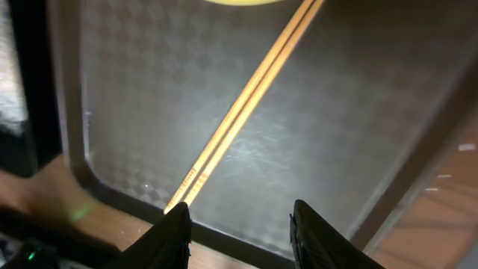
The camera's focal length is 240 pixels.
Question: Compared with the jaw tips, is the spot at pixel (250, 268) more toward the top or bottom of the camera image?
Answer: Bottom

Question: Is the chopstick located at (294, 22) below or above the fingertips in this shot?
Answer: Above

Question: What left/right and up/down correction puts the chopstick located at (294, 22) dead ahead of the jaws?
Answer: Right: 3.7 centimetres and up: 7.2 centimetres

